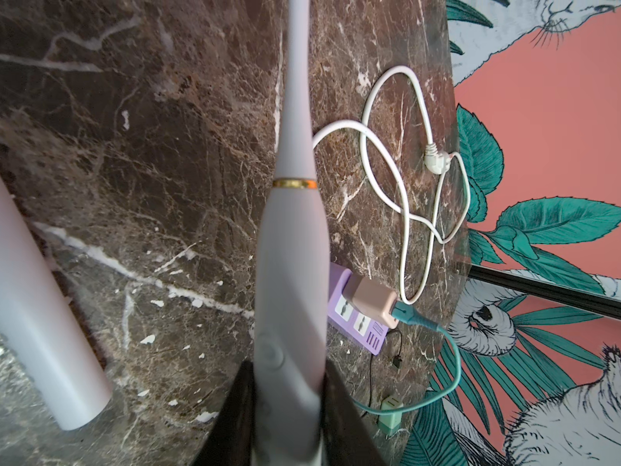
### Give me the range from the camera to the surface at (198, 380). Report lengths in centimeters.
19.6 cm

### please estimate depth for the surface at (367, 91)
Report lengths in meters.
0.292 m

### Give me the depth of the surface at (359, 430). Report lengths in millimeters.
66 mm

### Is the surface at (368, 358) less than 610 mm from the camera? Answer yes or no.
yes

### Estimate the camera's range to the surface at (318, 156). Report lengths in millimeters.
251 mm

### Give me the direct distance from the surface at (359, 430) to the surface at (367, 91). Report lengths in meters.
0.300 m

